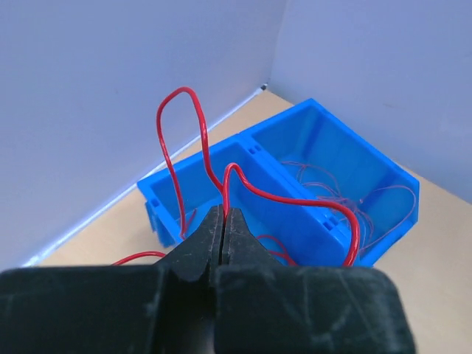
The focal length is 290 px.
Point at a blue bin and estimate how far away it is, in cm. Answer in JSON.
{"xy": [305, 134], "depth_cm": 48.4}
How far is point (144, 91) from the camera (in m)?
0.368
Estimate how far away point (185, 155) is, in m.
0.504
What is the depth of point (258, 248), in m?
0.091
